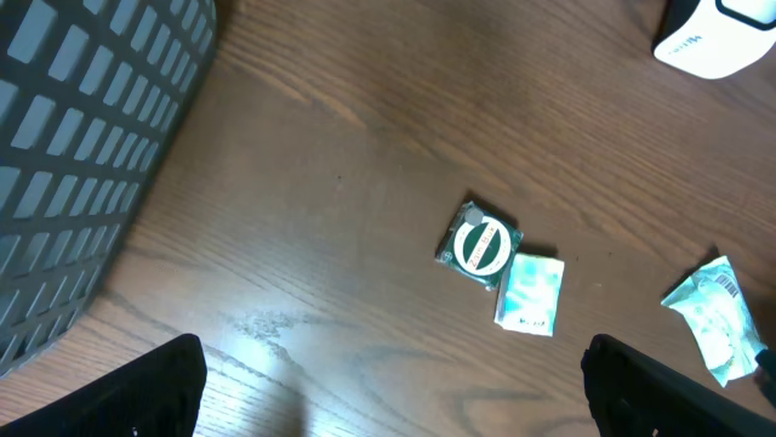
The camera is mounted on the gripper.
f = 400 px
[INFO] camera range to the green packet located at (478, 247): 0.377 meters
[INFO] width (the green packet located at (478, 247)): 0.066 meters
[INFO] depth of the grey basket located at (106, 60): 0.213 meters
